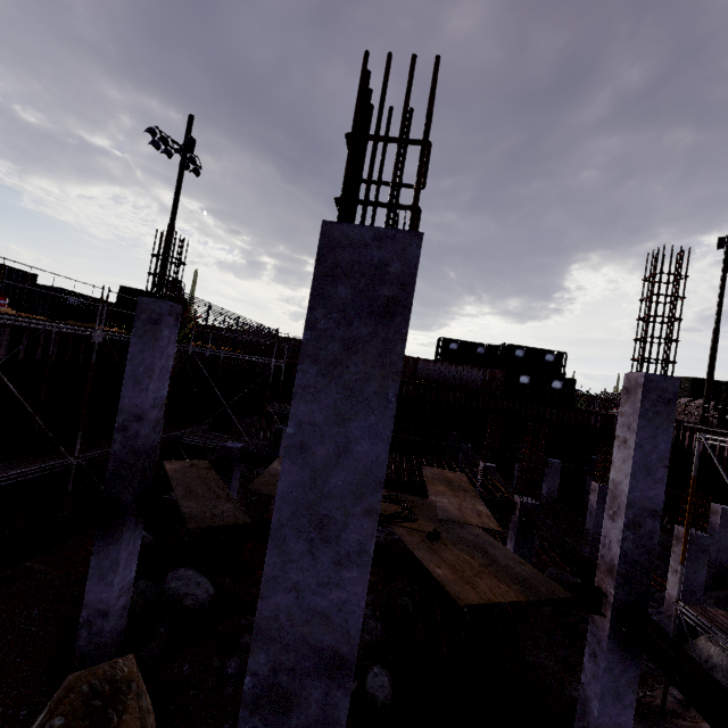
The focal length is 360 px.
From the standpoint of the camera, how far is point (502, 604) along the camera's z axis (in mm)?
11641

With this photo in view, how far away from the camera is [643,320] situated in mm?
7035

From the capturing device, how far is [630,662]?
646cm

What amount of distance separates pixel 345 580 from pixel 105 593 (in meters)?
8.18

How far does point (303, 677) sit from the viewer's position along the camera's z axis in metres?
2.05

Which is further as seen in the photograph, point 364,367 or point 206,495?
point 206,495

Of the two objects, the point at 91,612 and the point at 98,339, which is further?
the point at 98,339

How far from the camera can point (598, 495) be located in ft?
52.4

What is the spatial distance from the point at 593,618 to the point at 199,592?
925cm

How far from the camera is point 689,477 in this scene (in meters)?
20.3

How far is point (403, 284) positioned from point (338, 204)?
66 cm

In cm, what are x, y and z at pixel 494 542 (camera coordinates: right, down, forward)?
(294, 402, 823)

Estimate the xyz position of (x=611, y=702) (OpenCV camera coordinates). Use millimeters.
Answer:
(4389, 6003, 6457)

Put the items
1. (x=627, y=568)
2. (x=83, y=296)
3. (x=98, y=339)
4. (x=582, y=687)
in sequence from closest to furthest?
(x=627, y=568) → (x=582, y=687) → (x=98, y=339) → (x=83, y=296)

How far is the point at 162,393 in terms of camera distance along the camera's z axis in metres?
7.92

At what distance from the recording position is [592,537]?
15148mm

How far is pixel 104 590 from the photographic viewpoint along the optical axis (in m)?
7.40

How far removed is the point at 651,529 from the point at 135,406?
33.2 feet

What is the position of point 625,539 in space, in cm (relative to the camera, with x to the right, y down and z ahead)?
(470, 316, 655)

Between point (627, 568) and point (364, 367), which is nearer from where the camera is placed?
point (364, 367)

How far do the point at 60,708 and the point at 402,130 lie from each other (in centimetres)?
721

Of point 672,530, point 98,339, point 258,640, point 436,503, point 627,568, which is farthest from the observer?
point 672,530

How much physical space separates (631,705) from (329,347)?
897 centimetres
